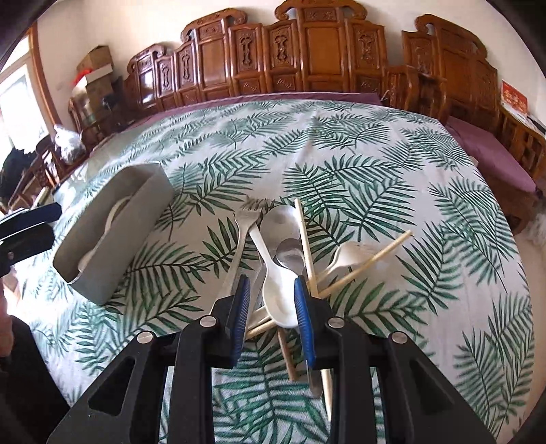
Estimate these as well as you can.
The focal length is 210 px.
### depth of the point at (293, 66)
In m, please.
0.92m.

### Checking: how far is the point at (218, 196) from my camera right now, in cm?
27cm.

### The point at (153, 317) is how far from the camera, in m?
0.17m.

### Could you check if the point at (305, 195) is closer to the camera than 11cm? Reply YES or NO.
NO.

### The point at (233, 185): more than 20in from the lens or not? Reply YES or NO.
NO.

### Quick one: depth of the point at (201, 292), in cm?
18cm.

